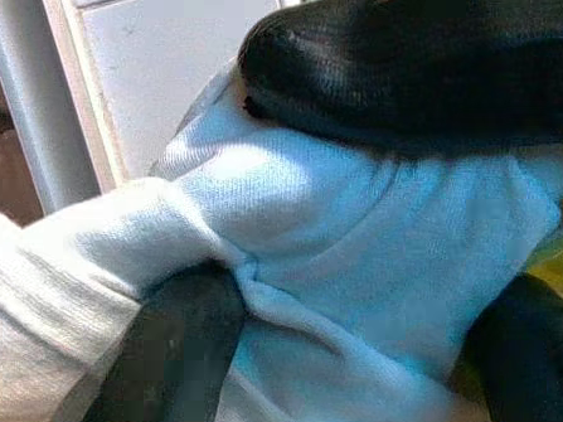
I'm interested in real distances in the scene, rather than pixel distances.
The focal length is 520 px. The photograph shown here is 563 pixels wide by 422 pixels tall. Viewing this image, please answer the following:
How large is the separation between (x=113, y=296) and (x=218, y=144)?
3.2 centimetres

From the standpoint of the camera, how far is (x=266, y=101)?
0.08 m

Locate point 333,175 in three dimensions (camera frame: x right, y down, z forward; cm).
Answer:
(0.8, -0.5, 7.8)

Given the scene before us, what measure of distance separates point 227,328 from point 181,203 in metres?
0.02

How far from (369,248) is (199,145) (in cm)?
3.4

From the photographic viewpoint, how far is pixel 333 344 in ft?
0.28

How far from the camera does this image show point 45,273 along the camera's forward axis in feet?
0.29

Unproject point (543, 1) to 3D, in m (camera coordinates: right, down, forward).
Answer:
(0.033, -0.026, 0.064)

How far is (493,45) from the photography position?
0.06 m

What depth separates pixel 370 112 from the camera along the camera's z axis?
0.07m

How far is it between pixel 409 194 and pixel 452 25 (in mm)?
24

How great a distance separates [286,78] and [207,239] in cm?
2.9

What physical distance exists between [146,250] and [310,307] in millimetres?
30

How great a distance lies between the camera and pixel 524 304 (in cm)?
7.7

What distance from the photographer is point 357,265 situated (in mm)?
84

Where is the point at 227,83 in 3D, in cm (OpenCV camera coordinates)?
(-1.0, -2.3, 9.5)

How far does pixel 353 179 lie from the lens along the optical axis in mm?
78

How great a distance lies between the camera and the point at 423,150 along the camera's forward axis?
7.6cm
